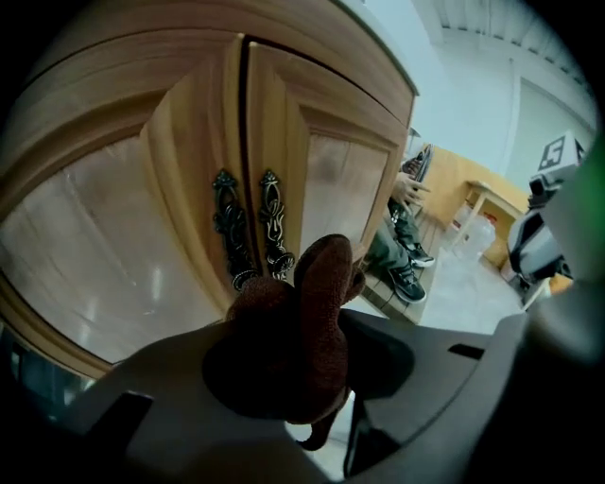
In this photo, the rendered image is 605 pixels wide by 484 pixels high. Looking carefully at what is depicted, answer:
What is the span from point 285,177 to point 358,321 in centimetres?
10.5

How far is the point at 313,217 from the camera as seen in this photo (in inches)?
5.99

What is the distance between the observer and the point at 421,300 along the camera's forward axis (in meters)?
0.49

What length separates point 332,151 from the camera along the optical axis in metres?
0.12

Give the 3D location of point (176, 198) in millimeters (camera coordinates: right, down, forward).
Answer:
(-70, -23, 61)

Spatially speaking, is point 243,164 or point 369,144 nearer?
point 243,164

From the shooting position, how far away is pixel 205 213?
0.250 ft

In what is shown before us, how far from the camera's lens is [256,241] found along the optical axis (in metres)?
0.11

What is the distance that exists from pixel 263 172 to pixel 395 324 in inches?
4.67

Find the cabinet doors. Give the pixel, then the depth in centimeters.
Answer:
[341,188], 15.7 centimeters

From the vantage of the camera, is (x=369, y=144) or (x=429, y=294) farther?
(x=429, y=294)

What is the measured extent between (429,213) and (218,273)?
2.42 meters

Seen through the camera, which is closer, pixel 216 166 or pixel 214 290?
pixel 216 166

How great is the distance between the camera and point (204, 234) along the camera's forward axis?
83mm

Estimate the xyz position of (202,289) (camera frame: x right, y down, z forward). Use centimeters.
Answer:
(-8.5, 4.0, 10.2)

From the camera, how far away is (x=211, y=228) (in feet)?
0.27

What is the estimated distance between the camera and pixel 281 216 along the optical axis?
11.2cm
